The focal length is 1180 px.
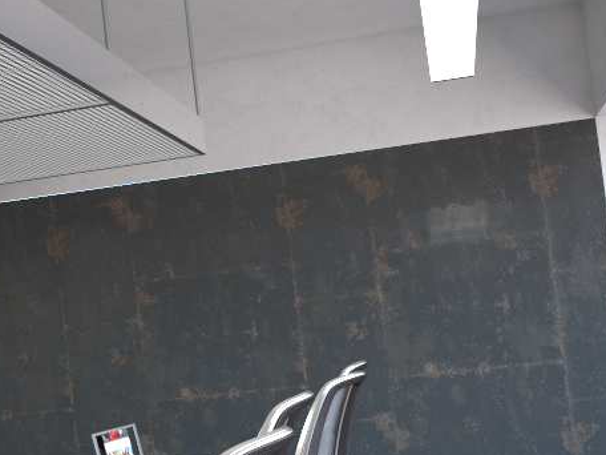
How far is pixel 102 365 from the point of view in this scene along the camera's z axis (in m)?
8.80

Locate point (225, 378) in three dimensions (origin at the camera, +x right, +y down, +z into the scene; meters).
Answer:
(-0.57, 1.12, 8.68)

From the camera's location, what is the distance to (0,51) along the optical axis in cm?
369

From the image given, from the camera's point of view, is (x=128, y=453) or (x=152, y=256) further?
(x=152, y=256)

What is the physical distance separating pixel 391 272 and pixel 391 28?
5.67 ft

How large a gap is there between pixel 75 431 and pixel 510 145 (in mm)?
3832

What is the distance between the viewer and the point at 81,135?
5327 mm

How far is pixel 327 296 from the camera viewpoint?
8617 mm

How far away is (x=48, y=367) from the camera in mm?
8859

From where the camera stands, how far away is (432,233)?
8553mm

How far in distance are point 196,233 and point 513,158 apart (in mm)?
2339

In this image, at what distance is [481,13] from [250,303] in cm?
262

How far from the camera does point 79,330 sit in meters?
8.84

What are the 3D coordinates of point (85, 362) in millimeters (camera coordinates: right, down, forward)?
(-1648, 1025, 8820)

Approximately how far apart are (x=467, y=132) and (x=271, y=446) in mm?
6680

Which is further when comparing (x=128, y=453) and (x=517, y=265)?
(x=517, y=265)

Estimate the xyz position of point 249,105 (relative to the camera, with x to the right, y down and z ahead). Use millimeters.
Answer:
(-403, -901, 8789)

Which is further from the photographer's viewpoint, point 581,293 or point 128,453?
point 581,293

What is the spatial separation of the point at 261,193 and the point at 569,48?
2379 millimetres

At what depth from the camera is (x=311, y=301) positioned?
863 cm

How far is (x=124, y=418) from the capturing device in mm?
8759
